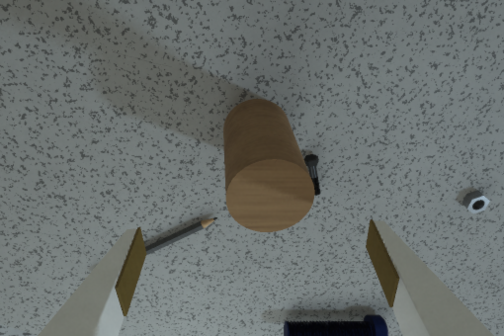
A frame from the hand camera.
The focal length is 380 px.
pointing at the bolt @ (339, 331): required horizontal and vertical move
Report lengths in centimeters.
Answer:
8.3 to the right; 19.4 down
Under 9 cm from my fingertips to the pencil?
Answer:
No
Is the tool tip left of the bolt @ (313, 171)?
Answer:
Yes
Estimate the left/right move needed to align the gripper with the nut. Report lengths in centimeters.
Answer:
18.7 to the right
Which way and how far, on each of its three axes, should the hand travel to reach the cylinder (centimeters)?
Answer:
0.5 to the right; 2.8 up; 1.9 forward
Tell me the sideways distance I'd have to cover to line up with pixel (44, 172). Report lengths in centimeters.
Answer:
14.8 to the left
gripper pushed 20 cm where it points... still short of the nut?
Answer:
No
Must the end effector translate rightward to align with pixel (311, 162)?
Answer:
Yes
